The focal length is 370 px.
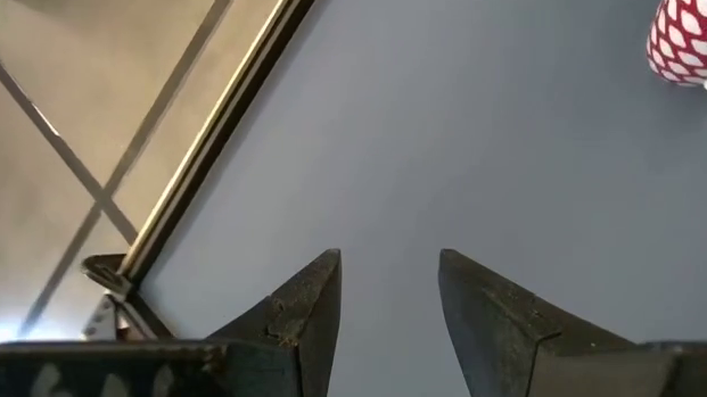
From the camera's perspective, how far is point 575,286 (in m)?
0.281

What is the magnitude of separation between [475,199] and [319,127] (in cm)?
16.6

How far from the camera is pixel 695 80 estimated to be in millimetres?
246

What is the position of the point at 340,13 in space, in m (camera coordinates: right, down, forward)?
(-0.013, -0.187, 0.370)

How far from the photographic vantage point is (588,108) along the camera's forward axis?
0.937 ft

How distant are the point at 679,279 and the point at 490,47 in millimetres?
228

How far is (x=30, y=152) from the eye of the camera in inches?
81.18

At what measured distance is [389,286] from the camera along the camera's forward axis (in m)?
0.335

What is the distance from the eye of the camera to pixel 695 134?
10.22 inches

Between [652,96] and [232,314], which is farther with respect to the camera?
[232,314]

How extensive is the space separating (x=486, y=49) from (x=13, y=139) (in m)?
2.767

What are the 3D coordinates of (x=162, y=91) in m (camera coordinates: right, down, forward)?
(-0.876, -0.490, 1.688)

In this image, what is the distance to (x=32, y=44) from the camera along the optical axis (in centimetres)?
211.6

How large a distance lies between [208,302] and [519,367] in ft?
1.319

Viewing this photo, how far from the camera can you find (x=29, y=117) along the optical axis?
6.840ft

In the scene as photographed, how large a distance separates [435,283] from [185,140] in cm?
156.1

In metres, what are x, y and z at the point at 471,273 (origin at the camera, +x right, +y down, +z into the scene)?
(0.028, 0.018, 0.087)

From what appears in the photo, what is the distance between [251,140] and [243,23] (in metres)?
1.356

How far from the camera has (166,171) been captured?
1.647 meters

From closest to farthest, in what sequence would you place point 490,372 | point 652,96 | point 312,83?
point 490,372 < point 652,96 < point 312,83

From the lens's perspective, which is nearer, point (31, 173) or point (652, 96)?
point (652, 96)

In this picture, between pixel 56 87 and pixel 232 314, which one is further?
pixel 56 87

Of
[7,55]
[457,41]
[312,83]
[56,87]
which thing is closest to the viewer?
[457,41]
